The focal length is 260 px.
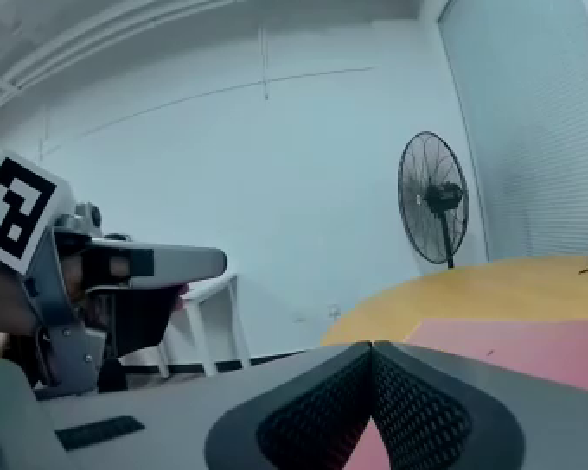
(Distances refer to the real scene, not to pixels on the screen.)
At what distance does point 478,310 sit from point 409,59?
5.959 ft

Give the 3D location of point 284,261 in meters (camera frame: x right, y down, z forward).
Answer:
(-0.065, 0.177, 1.781)

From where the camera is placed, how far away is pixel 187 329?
1.930 meters

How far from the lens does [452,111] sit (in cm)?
135.8

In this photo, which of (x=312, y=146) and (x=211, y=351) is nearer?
(x=312, y=146)

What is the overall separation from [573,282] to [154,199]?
233.7cm

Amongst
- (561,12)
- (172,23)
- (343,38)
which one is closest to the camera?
(561,12)

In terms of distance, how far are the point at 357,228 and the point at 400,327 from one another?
117.8 centimetres

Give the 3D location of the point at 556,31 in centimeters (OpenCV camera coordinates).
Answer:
(88.8, -76.5, 47.0)

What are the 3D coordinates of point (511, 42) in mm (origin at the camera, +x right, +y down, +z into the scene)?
(900, -884, 715)

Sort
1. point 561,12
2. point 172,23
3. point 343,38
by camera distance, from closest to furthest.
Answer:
point 561,12
point 343,38
point 172,23

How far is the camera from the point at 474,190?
133.1 cm

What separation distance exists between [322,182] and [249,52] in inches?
44.74

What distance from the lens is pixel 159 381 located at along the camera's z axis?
189.0 cm

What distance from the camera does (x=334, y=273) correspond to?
1.716 metres

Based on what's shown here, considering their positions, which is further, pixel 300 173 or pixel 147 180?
pixel 147 180

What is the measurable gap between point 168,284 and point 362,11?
7.484 feet

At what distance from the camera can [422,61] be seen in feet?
4.863

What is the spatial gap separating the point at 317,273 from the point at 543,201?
137.8cm

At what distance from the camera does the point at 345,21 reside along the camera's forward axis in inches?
62.99

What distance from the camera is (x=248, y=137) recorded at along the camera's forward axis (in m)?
1.782

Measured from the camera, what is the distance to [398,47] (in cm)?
152.1

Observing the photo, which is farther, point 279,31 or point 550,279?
point 279,31
